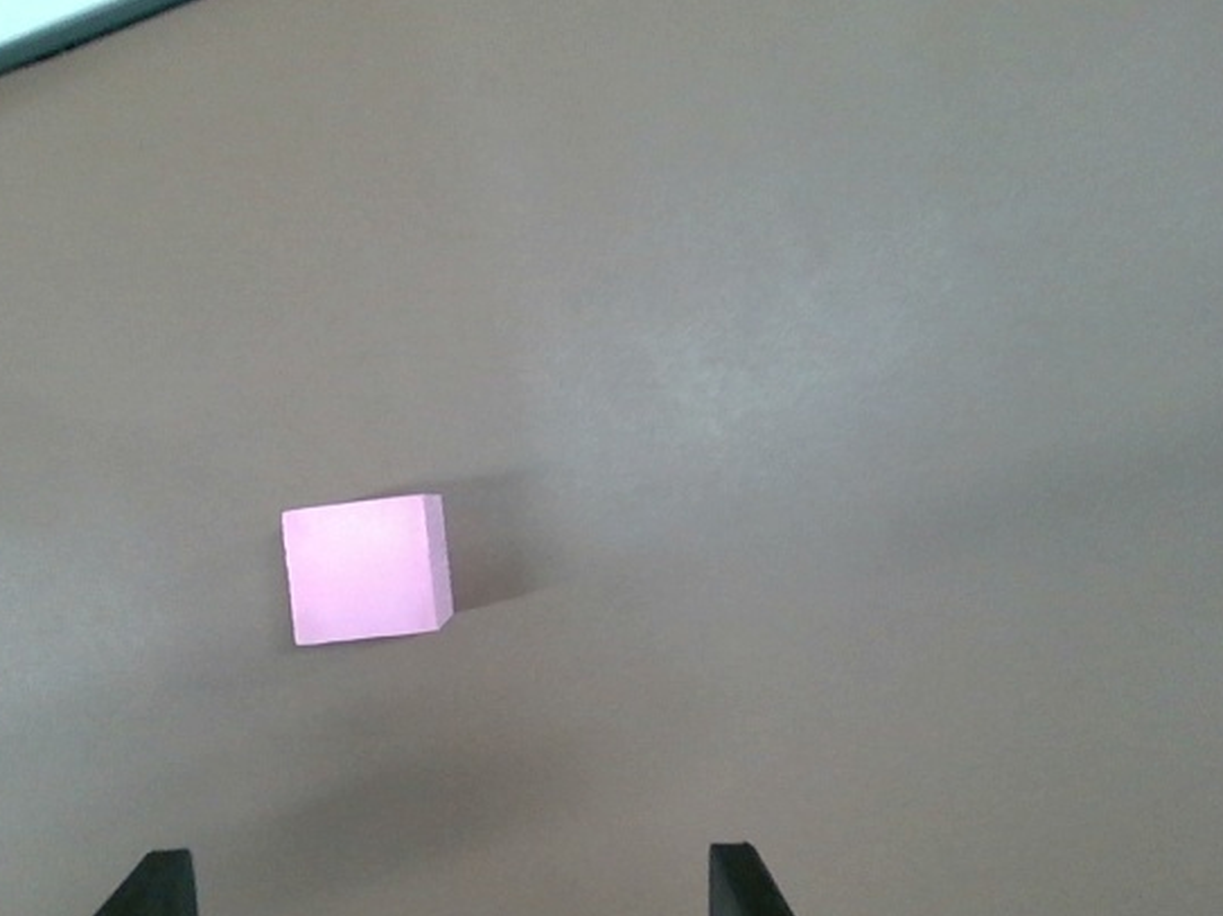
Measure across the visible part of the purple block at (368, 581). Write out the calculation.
True size ≈ 5.8 cm
Edges: (360, 502), (375, 637)
Apparent size = √((375 - 360)² + (637 - 502)²) = 136 px
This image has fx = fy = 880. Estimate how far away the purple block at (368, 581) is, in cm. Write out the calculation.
Distance = focal length · true size / apparent size = 880 · 5.8 / 136 = 37.5 cm
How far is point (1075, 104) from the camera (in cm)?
40.0
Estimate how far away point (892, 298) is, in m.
0.41
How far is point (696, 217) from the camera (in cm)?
41.4
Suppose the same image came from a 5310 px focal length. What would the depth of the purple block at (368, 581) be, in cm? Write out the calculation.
Distance = focal length · true size / apparent size = 5310 · 5.8 / 136 = 226.5 cm
